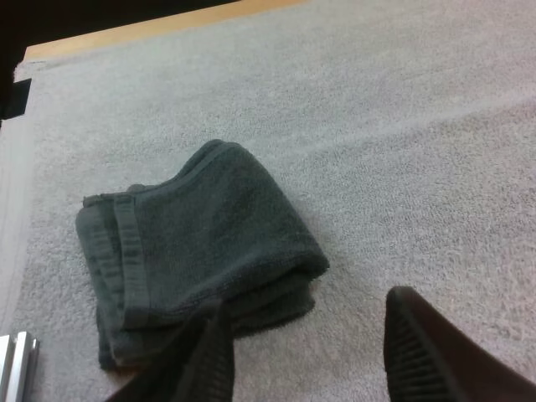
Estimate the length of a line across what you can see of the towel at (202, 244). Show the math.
Physical span ≈ 14.4 cm
Opposite edges: (91, 278), (298, 216)
Span in the image = √((298 - 91)² + (278 - 216)²) = 216 px
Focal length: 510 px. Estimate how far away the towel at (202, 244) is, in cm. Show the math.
Depth = focal length · physical span / span in the image = 510 · 14.4 / 216 = 34.0 cm
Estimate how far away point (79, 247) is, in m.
0.417
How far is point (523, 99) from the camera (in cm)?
46.3
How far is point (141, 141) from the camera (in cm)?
49.6
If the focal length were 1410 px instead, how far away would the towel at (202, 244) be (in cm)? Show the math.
Depth = focal length · physical span / span in the image = 1410 · 14.4 / 216 = 94.0 cm
